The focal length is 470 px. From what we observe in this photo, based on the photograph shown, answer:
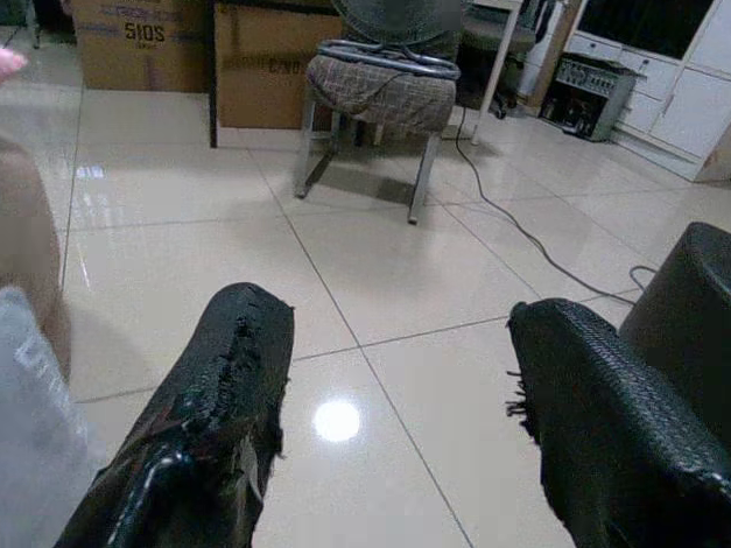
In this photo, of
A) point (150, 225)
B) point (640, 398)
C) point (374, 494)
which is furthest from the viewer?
point (150, 225)

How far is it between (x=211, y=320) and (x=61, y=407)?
48.7cm

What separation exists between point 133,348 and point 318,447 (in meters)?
0.393

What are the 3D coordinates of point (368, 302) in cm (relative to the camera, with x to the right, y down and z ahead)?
(0.8, 6.6, 110.2)

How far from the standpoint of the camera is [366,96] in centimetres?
121.4

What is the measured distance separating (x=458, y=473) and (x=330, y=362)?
311mm

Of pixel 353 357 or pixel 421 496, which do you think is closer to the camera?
pixel 421 496

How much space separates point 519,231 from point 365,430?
3.050ft

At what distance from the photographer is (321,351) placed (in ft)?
3.141

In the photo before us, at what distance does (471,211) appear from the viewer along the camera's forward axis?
5.134 feet

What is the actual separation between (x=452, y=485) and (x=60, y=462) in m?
0.569

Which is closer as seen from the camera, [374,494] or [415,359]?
[374,494]

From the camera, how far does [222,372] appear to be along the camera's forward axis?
0.214 ft

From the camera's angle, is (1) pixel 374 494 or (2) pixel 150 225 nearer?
(1) pixel 374 494

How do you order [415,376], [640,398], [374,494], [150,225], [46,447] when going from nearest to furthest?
[640,398] → [46,447] → [374,494] → [415,376] → [150,225]

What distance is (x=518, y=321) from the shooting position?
4.35 inches

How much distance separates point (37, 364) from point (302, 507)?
431 millimetres

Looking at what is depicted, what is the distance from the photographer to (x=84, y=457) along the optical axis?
1.667 feet

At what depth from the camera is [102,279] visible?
3.329ft

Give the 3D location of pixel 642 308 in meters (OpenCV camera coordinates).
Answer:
(0.609, 0.075, 1.044)

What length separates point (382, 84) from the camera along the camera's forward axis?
3.949ft

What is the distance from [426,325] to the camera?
1068 mm

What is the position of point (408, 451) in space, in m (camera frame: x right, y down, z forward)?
(0.074, 0.304, 0.817)
